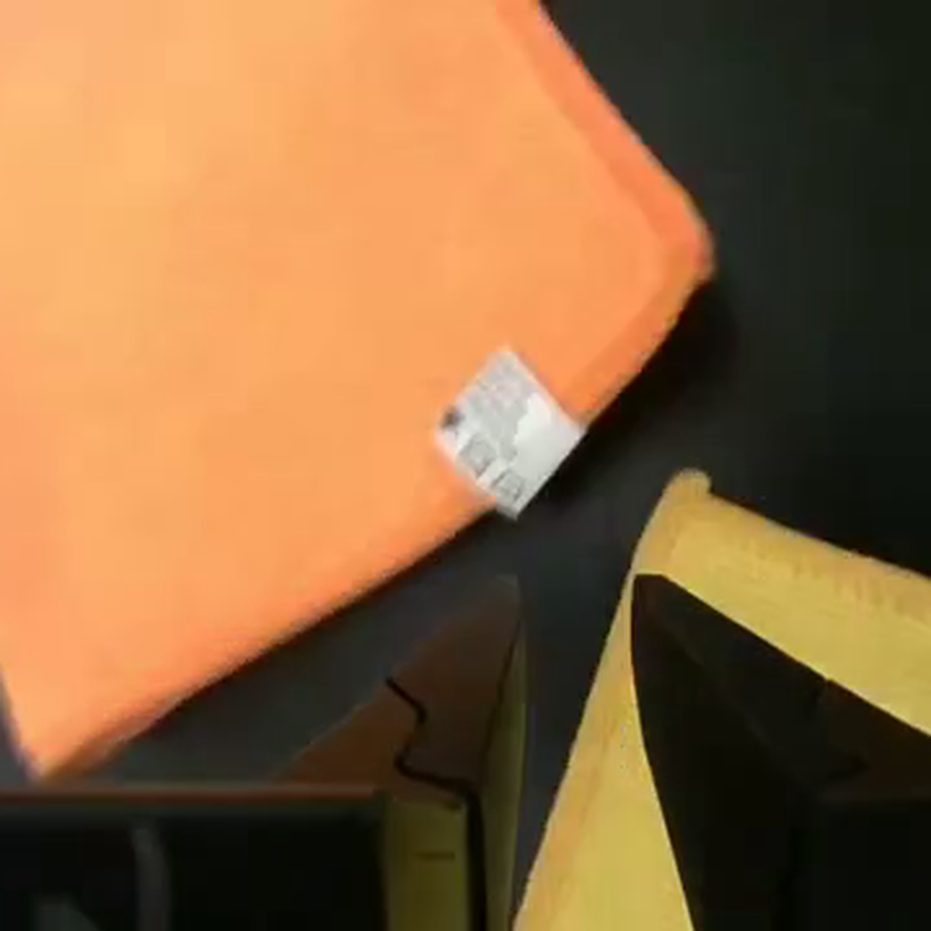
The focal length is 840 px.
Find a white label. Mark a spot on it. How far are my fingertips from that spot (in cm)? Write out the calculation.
Where the fingertips would meet: at (580, 619), depth ≈ 11.0 cm
White label: at (508, 433), depth ≈ 13.8 cm
Forward = object depth - fingertip depth = 13.8 - 11.0 = 2.8 cm
Right of the fingertips ≈ -0.9 cm
Down from the fingertips ≈ -2.6 cm
Straight-line distance = √(forward² + right² + down²) = √(2.8² + (-0.9)² + (-2.6)²) = 3.9 cm
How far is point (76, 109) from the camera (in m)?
0.182
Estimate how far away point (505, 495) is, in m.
0.138
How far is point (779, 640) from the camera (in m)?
0.134
